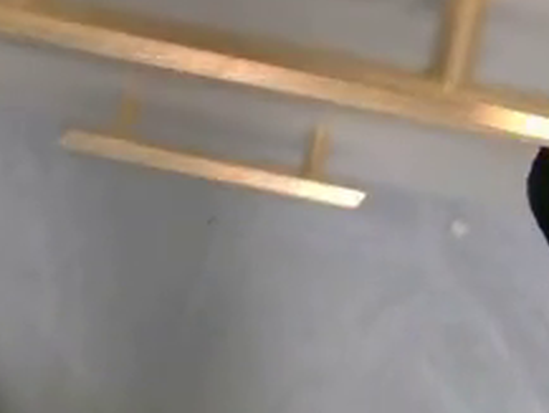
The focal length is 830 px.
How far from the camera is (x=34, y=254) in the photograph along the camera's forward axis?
0.560 m

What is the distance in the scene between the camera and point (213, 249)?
1.859ft

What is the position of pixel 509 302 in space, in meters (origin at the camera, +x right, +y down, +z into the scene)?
(0.154, 0.064, 0.582)

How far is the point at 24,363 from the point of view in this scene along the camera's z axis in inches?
22.12

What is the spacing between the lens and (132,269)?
56.4cm

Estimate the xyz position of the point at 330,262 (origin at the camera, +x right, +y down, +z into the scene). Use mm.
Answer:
(36, 37, 573)

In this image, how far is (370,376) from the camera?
57.4 cm

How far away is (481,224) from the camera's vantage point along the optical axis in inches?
22.87

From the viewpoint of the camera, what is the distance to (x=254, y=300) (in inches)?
22.39

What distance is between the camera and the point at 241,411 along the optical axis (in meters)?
0.569

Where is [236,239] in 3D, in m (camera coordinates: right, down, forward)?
(-0.027, 0.022, 0.568)

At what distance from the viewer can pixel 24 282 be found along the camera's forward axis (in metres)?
0.560
